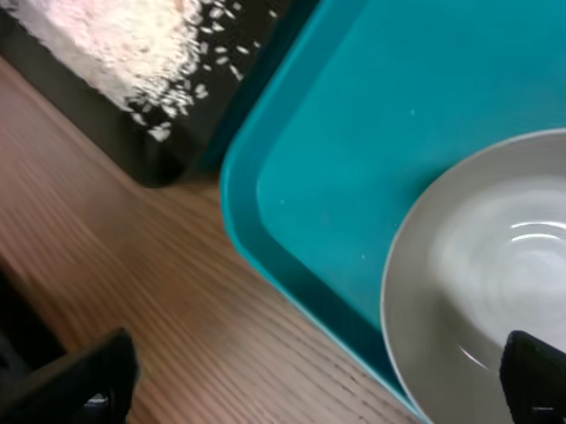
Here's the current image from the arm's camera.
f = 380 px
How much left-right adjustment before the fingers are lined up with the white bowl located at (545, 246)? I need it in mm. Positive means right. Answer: +96
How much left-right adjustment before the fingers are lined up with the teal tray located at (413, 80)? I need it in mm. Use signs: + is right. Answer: +46
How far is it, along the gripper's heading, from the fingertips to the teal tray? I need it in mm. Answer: 122
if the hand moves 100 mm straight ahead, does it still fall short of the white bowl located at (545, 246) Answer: No
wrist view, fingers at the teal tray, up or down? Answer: up
